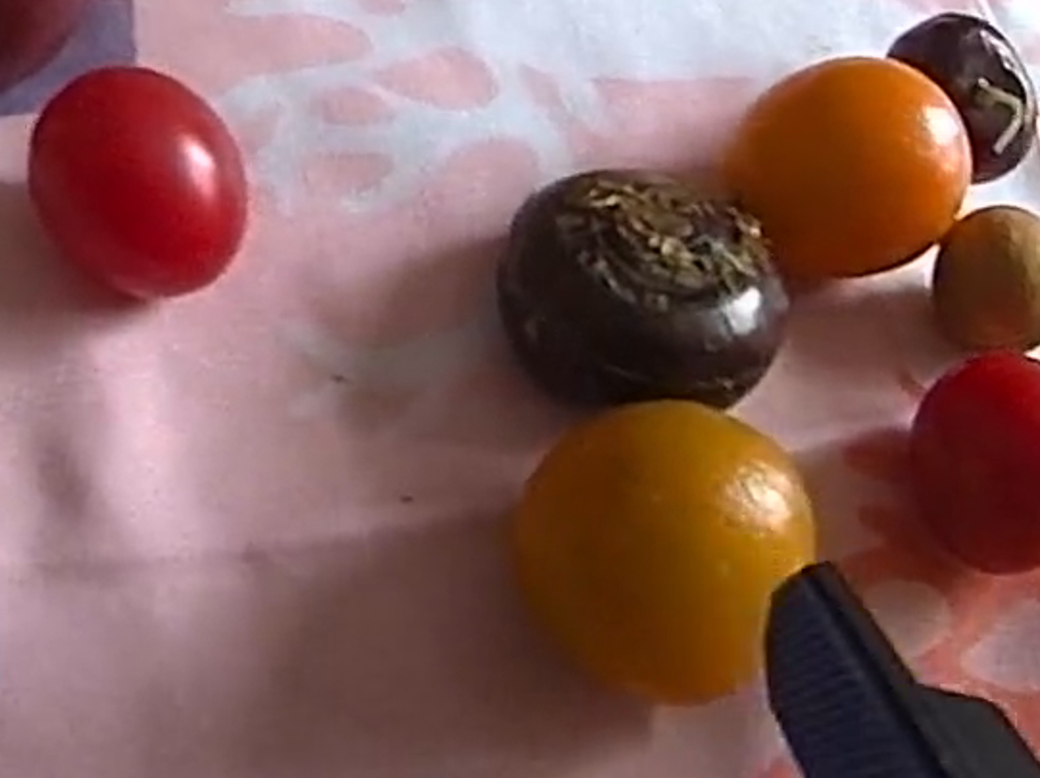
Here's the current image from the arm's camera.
To get the yellow fruit at (666, 550) sliding toward the red tomato at (137, 179), which side of it do I hit, left or right, camera view?
right
To slide the longan to the nearest side edge of the photo, which way should it move, right or left?
right
If this photo were mirrored left-to-right, would the cherry at (964, 64) then appear to the right of the yellow fruit at (666, 550)?
no
If the longan were moved to the other side of the dark passion fruit at (643, 291), which way would it travel in the picture, left or right?
left
To move the view from the dark passion fruit at (643, 291) over to the cherry at (964, 64), should the camera pan right or left?
right
